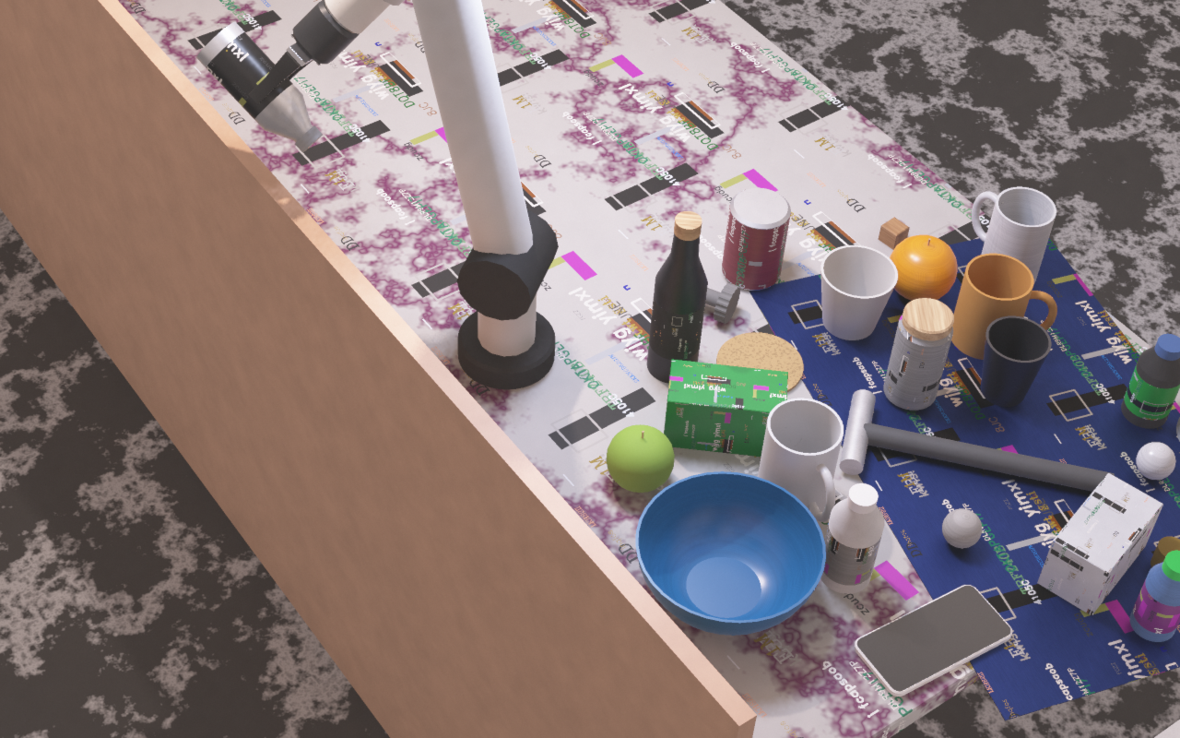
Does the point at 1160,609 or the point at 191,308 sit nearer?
the point at 1160,609

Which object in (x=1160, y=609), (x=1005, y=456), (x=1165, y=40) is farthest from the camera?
(x=1165, y=40)

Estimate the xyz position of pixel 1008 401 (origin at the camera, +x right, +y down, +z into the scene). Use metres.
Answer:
(0.490, 0.038, 2.161)

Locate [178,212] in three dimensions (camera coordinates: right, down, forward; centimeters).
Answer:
(-52.6, -20.0, 235.8)

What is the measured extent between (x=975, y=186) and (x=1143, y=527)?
1.54 meters

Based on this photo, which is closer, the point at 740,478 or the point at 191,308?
the point at 740,478

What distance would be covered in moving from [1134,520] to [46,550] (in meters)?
1.59

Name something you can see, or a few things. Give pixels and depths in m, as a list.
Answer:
- bolt (724, 302): 2.214 m
- bottle (246, 74): 1.985 m

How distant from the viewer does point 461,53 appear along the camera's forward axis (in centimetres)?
185.5

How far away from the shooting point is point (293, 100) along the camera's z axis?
2.00 metres

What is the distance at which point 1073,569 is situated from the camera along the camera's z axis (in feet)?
6.37

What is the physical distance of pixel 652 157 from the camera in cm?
245.6

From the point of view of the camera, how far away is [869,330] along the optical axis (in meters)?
2.23

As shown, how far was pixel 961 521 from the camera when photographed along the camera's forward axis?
1.99m

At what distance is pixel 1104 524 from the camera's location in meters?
1.96

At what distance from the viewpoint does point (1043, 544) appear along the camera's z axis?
2.03 m

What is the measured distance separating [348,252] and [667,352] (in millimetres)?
443

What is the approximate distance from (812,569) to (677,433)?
24.7 cm
